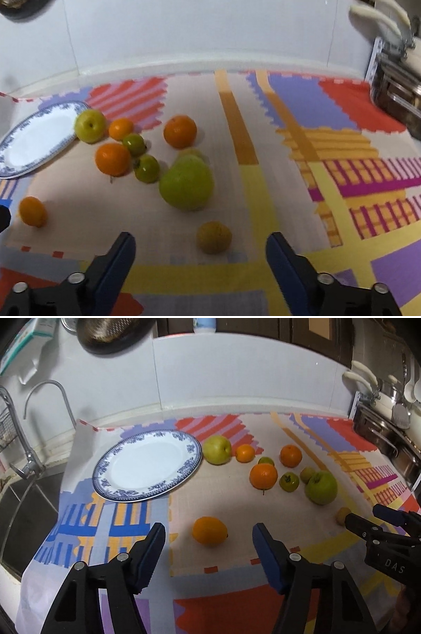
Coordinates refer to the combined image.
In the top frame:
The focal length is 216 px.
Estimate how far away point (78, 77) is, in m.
0.40
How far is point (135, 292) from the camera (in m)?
0.15
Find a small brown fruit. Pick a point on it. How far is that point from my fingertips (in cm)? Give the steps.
Where the fingertips would meet: pixel (202, 235), depth ≈ 12.9 cm
Small brown fruit: pixel (213, 237), depth ≈ 16.2 cm
Forward = object depth − fingertip depth = 16.2 − 12.9 = 3.3 cm
Right of the fingertips ≈ 0.9 cm
Down from the fingertips ≈ 1.1 cm
Distance = √(forward² + right² + down²) = √(3.3² + 0.9² + 1.1²) = 3.6 cm
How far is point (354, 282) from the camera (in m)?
0.14
